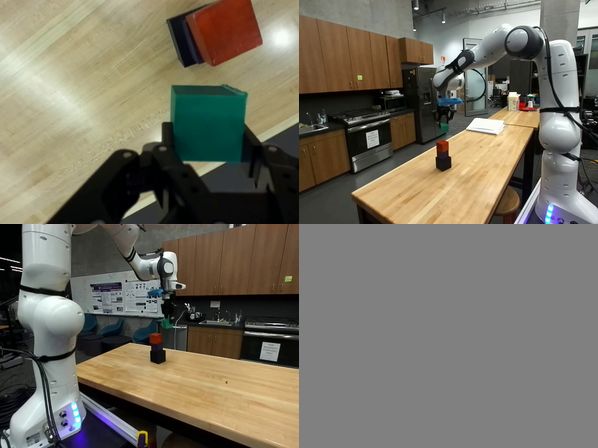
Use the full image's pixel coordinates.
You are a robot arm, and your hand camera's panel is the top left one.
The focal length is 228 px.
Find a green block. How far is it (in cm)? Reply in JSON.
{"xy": [208, 121], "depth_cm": 14.3}
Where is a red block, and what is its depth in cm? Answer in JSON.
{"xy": [228, 31], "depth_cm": 20.1}
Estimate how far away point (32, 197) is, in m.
0.472
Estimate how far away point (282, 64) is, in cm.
38.8
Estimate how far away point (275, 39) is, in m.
0.371
